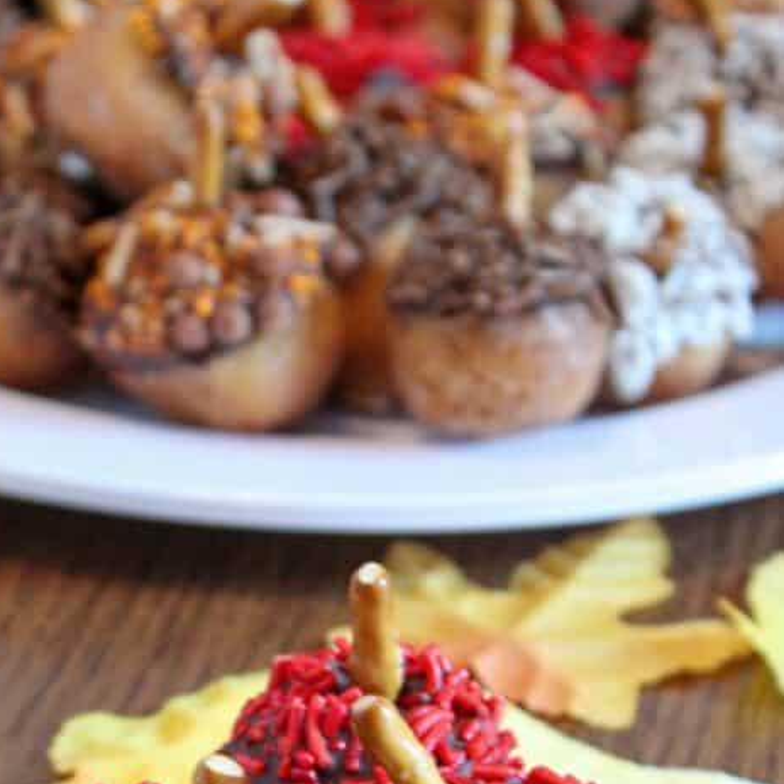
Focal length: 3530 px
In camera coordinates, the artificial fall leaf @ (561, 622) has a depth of 47.1 cm.
